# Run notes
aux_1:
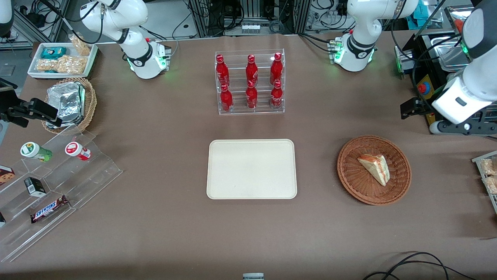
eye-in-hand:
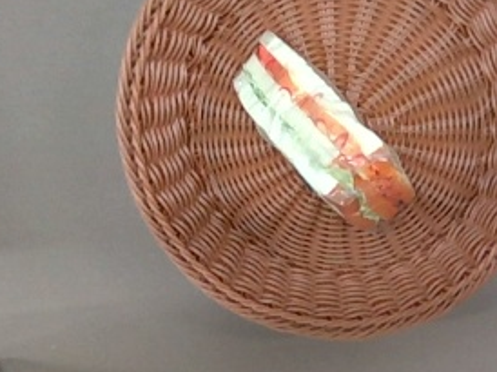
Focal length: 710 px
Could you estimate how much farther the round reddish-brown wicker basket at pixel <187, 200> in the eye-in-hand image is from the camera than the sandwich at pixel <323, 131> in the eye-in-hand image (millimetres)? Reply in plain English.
About 109 millimetres.

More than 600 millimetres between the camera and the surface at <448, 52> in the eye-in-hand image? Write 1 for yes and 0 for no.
0

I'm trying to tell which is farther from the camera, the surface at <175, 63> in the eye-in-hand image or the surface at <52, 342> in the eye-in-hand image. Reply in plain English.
The surface at <52, 342> in the eye-in-hand image is further.

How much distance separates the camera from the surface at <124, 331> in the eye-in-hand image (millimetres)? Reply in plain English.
The camera is 587 millimetres from the surface at <124, 331> in the eye-in-hand image.

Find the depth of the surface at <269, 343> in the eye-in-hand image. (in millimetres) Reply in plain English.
I'd say 566 millimetres.

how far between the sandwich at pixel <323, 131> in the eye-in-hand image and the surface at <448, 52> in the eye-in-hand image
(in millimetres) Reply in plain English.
Best guess: 133 millimetres.

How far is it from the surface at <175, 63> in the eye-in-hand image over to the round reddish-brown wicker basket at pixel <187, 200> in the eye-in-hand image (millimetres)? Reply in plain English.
My estimate is 95 millimetres.

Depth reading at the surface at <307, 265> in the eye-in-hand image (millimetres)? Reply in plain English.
Maybe 535 millimetres.

